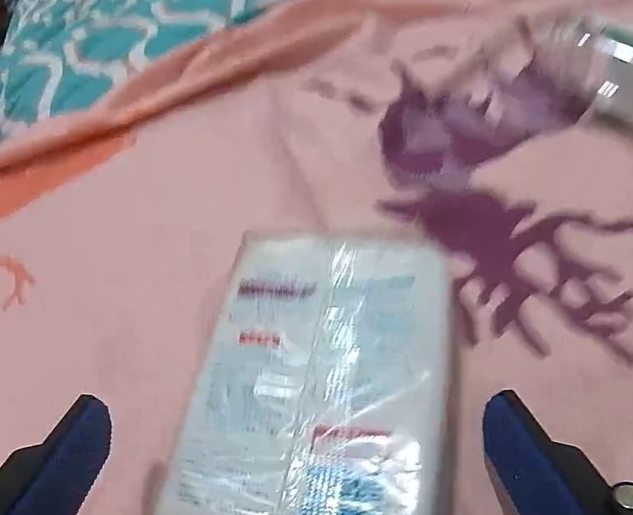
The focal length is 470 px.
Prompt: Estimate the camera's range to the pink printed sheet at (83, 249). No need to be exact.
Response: About 21 cm.

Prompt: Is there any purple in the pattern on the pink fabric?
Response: Yes, the pink fabric has purple patterns on it.

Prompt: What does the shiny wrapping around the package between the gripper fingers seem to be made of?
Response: It seems to be made of clear plastic.

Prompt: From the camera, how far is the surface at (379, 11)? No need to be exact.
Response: About 32 cm.

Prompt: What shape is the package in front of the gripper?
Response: A rectangular block

